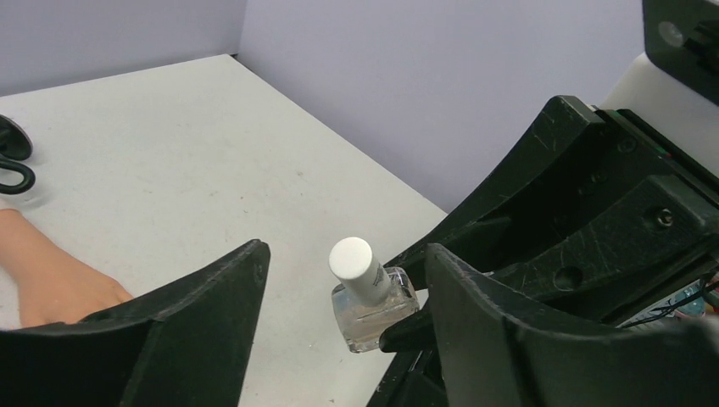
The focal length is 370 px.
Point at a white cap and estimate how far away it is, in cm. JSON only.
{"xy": [358, 270], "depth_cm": 12.0}
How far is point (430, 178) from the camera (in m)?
0.824
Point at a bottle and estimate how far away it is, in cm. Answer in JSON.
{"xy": [376, 301], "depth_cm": 13.9}
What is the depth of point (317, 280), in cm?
54.6
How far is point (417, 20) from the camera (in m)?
0.687
